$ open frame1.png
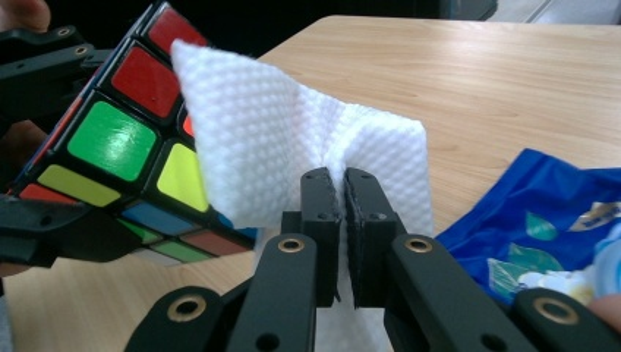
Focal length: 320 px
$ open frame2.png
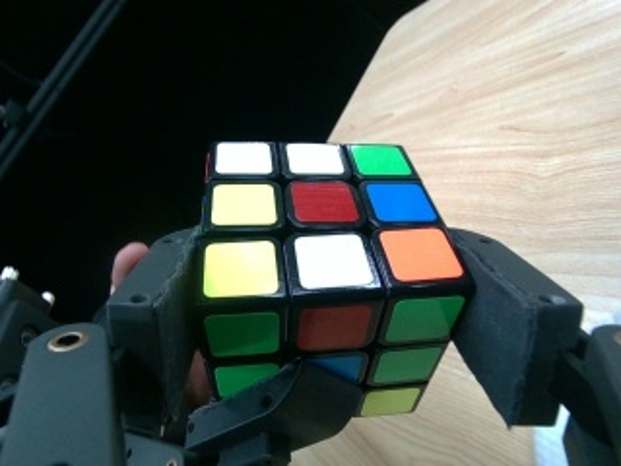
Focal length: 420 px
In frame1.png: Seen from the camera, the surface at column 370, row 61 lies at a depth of 427 millimeters.
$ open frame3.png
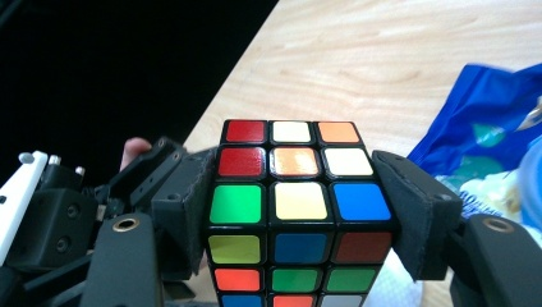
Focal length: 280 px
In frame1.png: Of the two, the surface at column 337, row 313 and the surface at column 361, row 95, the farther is the surface at column 361, row 95.
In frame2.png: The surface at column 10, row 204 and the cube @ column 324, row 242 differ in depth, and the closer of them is the cube @ column 324, row 242.
